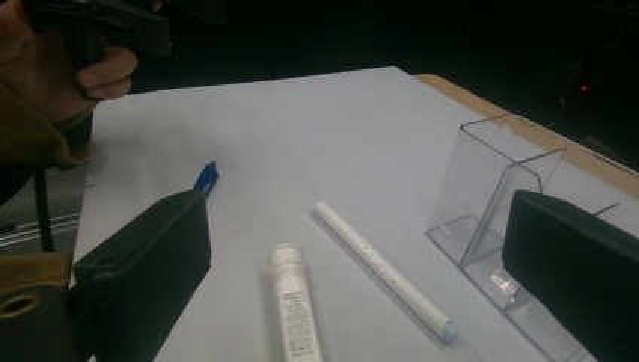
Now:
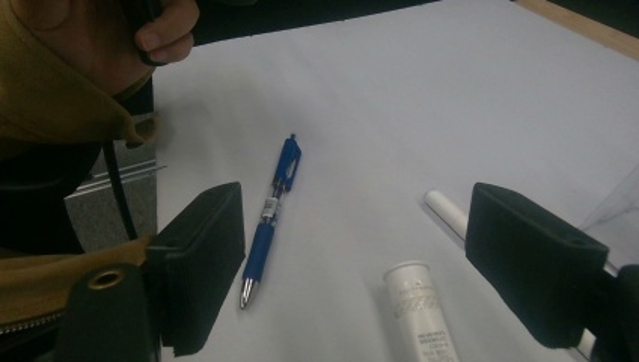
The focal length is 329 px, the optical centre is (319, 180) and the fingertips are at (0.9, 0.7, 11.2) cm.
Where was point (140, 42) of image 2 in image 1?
[81, 80]
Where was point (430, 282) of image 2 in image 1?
[299, 260]
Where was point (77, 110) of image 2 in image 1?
[14, 132]
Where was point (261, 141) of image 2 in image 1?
[185, 167]
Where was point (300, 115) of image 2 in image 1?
[223, 149]
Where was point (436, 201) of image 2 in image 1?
[320, 209]
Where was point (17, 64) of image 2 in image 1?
out of view
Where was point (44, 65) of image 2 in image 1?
out of view
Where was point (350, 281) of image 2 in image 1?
[243, 268]
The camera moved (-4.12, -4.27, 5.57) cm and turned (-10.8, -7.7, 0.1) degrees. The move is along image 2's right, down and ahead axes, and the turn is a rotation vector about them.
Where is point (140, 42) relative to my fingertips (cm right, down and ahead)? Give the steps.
Same point in image 1: (81, 80)
Lens distortion: small
Corrected for the turn = (81, 80) rotated by (10.8, 7.7, -0.1) degrees = (128, 20)
Disparity in y = 20 − 42 = -22 px
Pixels from centre = 20 − 180 = -160 px
Depth = (focal length × move down − pixels from centre × move ahead) ÷ disparity = (329 × (-4.27) − (-160) × 5.57) ÷ (-22) = (-1404.83 − (-891.2)) ÷ (-22) = -513.63 ÷ (-22) = 23.3 cm
Right of the camera ≈ -12.8 cm
Down from the camera ≈ -9.9 cm
From the fingertips = (right, down, depth) − fingertips = (-12.8, -9.9, 23.3) − (0.9, 0.7, 11.2) = (-13.7, -10.6, 12.1) cm
Between the fingers? no
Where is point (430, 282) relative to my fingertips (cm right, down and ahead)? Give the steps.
Same point in image 1: (299, 260)
Lens distortion: small
Corrected for the turn = (299, 260) rotated by (10.8, 7.7, -0.1) degrees = (343, 196)
Disparity in x = 343 − 430 = -87 px
Pixels from centre = 343 − 319 = 24 px
Depth = (focal length × move right − pixels from centre × move ahead) ÷ disparity = (329 × (-4.12) − 24 × 5.57) ÷ (-87) = (-1355.48 − 133.68) ÷ (-87) = -1489.16 ÷ (-87) = 17.1 cm
Right of the camera = (x − centre x) × depth ÷ focal length = (430 − 319) × 17.1 ÷ 329 = 5.8 cm
Down from the camera = (y − centre y) × depth ÷ focal length = (282 − 180) × 17.1 ÷ 329 = 5.3 cm
From the fingertips = (right, down, depth) − fingertips = (5.8, 5.3, 17.1) − (0.9, 0.7, 11.2) = (4.9, 4.6, 5.9) cm
Between the fingers? no
